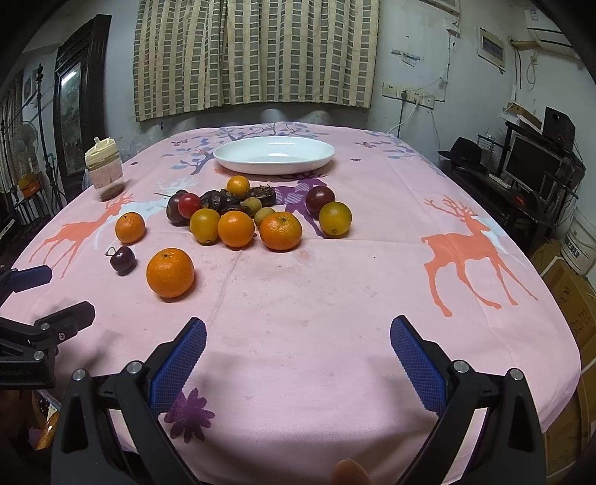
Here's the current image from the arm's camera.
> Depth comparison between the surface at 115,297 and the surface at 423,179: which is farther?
From the camera's viewpoint, the farther of the surface at 115,297 and the surface at 423,179 is the surface at 423,179.
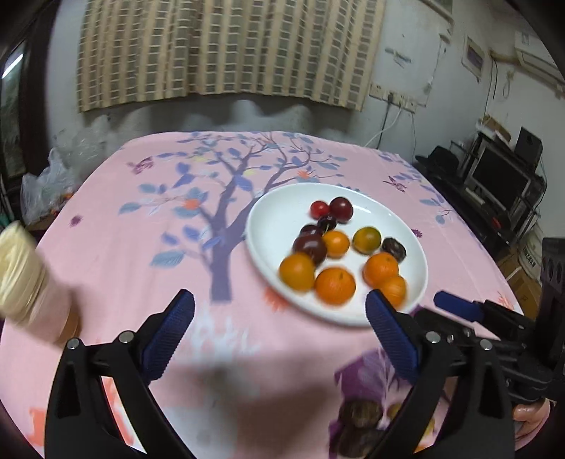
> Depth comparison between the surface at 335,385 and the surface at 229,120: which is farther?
From the camera's viewpoint, the farther of the surface at 335,385 and the surface at 229,120 is the surface at 229,120.
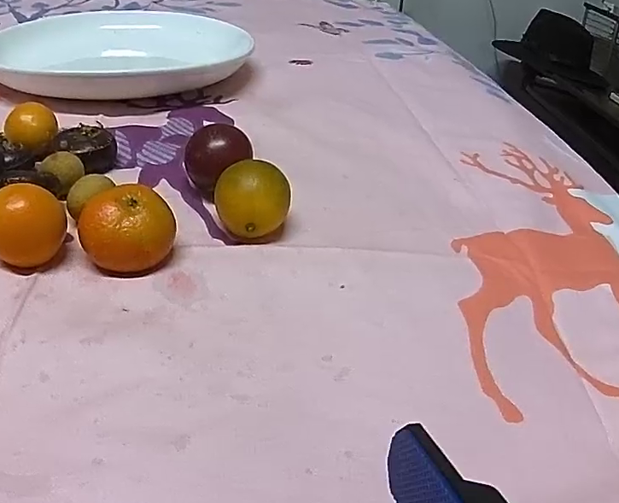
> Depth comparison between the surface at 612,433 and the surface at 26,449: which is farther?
From the camera's viewpoint, the farther of the surface at 612,433 and the surface at 26,449 is the surface at 612,433.
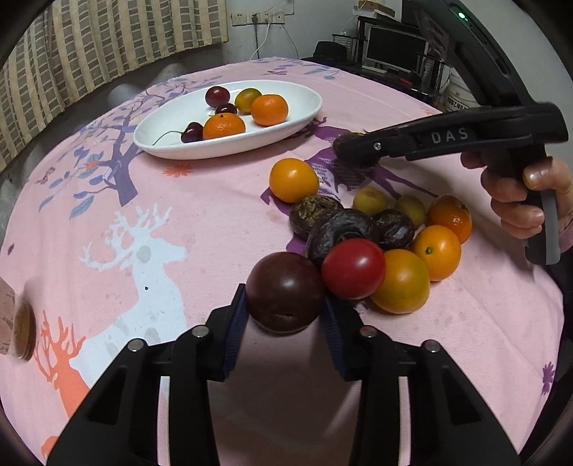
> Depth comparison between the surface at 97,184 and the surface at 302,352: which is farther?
From the camera's viewpoint, the farther of the surface at 97,184 and the surface at 302,352 is the surface at 97,184.
